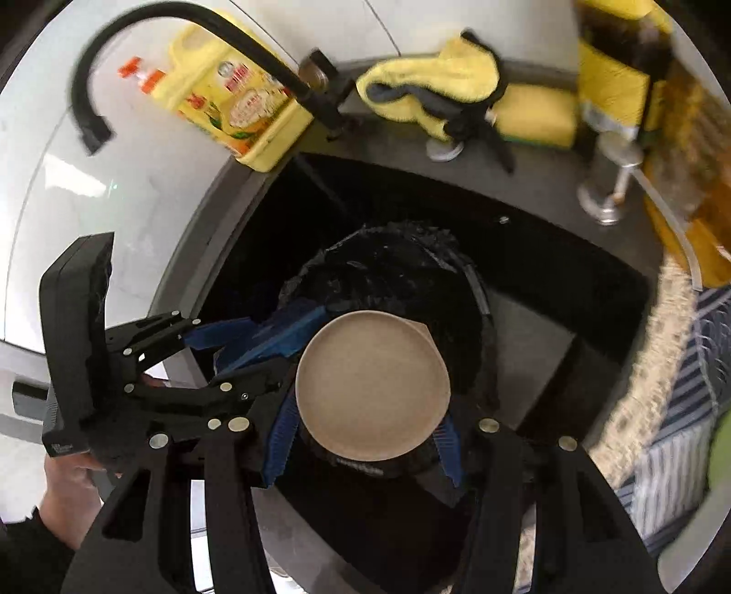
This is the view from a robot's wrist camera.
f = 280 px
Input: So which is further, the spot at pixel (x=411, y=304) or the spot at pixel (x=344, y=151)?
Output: spot at pixel (x=411, y=304)
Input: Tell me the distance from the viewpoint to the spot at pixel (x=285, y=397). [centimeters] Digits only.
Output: 9.3
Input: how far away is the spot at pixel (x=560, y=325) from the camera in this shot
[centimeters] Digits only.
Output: 27.9
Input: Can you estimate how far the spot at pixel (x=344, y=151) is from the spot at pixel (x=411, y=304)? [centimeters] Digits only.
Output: 20.8
